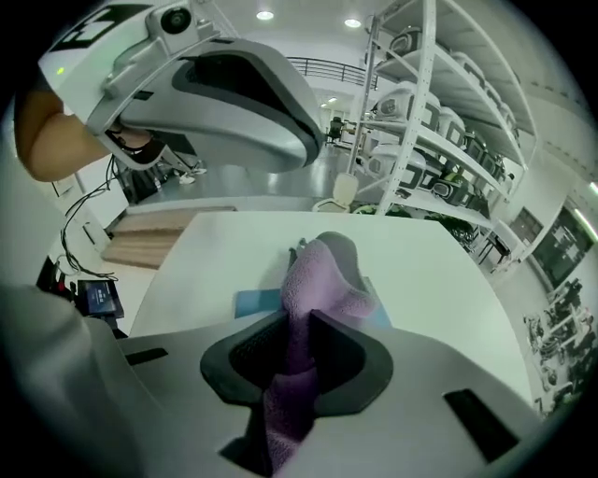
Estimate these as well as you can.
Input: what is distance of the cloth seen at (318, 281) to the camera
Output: The depth of the cloth seen at (318, 281) is 115 mm.
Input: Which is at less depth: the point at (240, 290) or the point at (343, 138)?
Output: Of the point at (240, 290) and the point at (343, 138), the one in front from the camera's view is the point at (240, 290).
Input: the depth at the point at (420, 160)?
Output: The distance between the lens and the point at (420, 160) is 613 mm.
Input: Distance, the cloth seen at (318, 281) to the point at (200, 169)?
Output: A straight line from the cloth seen at (318, 281) to the point at (200, 169) would be 2855 mm long.
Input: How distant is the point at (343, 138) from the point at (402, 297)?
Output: The distance of the point at (402, 297) from the point at (343, 138) is about 6051 mm.
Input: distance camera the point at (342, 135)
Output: The point at (342, 135) appears at a camera distance of 4444 mm.
